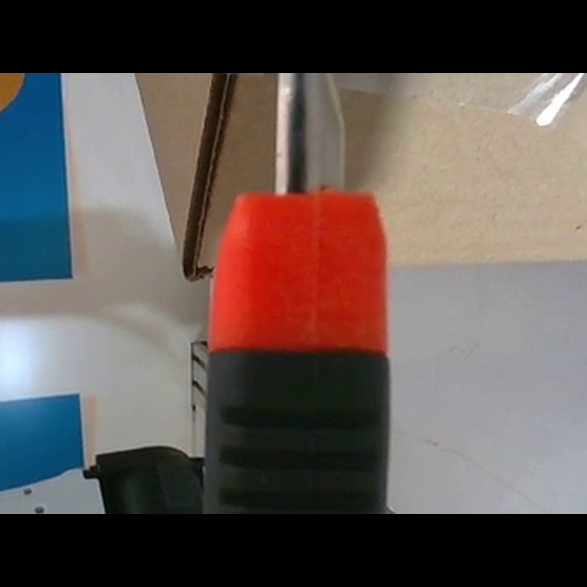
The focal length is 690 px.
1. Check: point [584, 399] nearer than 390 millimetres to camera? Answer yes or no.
yes
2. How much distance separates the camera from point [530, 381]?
277 millimetres
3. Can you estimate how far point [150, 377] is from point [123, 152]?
239 millimetres
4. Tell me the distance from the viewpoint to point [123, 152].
703 millimetres
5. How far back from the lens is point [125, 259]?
720 millimetres
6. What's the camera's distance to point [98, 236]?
705 millimetres
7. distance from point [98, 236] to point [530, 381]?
528 millimetres
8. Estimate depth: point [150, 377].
752 millimetres
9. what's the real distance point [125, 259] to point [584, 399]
553 millimetres
